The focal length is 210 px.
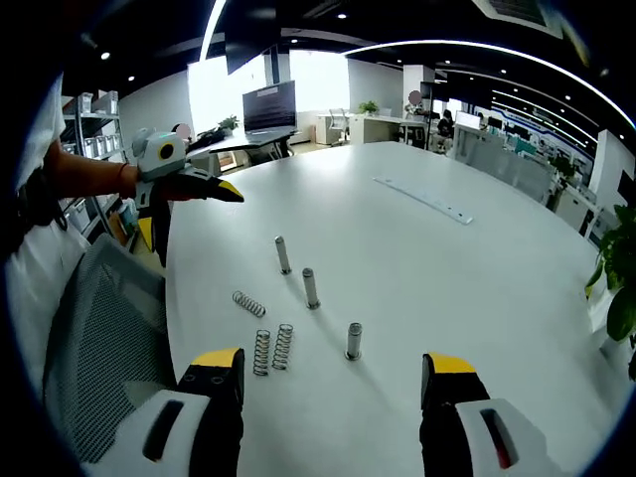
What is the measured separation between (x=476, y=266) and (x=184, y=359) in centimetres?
45.5

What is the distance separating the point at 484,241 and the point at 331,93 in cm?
502.5

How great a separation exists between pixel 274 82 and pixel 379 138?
11.066 feet

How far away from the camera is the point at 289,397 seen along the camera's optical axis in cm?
17.1

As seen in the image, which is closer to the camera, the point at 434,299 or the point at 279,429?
the point at 279,429

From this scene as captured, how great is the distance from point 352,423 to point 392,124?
447.6cm

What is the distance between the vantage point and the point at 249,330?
0.231 metres

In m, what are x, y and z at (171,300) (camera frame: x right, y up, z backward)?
(-0.247, -0.073, -0.262)

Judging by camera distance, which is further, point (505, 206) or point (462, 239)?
point (505, 206)

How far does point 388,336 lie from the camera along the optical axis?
0.723ft

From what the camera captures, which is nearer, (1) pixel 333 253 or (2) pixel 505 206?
(1) pixel 333 253

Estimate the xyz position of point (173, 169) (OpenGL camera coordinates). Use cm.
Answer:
(-23.7, 13.1, -24.1)

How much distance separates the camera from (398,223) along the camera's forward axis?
0.397 meters

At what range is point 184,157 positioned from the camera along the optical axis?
246mm

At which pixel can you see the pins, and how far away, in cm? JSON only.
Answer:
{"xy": [311, 287], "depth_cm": 23.5}

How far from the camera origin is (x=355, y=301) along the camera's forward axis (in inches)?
10.30

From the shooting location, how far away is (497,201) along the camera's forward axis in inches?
19.74

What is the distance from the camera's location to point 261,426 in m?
0.144
